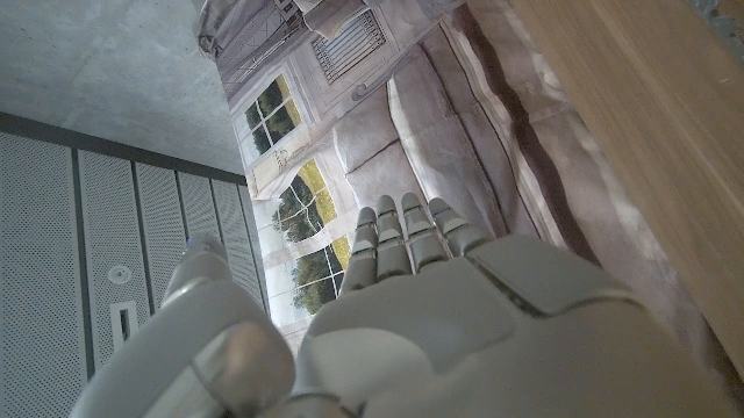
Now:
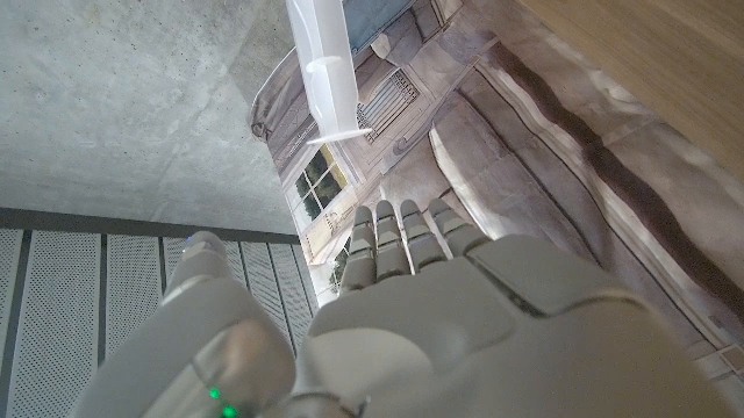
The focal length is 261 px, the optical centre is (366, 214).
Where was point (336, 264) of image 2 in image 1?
[281, 201]
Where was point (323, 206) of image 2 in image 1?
[274, 141]
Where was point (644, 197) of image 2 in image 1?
[547, 171]
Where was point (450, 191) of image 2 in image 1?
[397, 141]
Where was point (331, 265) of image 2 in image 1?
[276, 202]
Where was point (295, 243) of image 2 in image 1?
[242, 182]
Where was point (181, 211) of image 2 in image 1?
[104, 123]
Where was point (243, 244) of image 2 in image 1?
[181, 175]
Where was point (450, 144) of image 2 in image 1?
[404, 97]
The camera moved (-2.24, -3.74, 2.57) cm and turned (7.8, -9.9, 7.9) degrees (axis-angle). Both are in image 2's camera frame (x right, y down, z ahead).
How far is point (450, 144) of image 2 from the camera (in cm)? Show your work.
Match in image 1: (404, 97)
Lens distortion: small, but non-square pixels can throw off triangulation
Depth ≈ 53.1 cm
